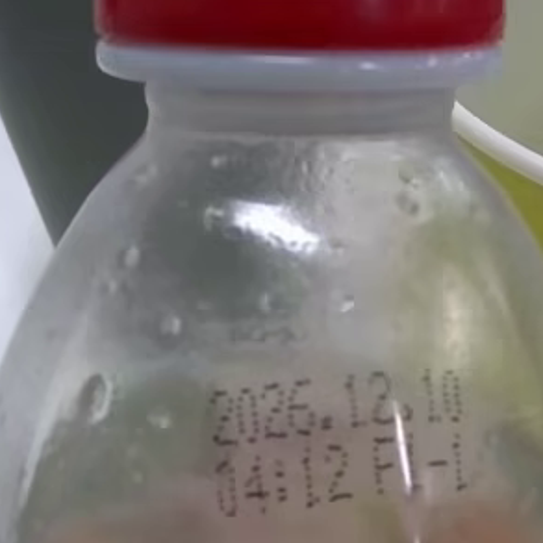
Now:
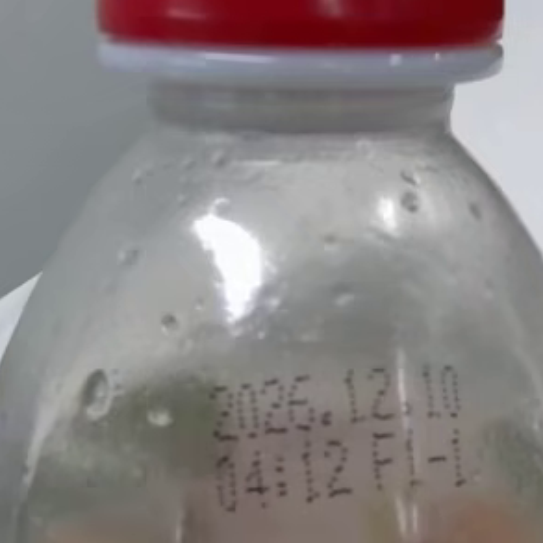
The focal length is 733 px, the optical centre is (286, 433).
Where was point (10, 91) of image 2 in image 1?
out of view
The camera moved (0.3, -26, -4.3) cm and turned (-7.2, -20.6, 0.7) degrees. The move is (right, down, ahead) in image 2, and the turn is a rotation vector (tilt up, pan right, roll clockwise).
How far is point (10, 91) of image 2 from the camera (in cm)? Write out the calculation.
Same point in image 1: out of view, so can't triangulate
Depth by eye ≈ 150.3 cm
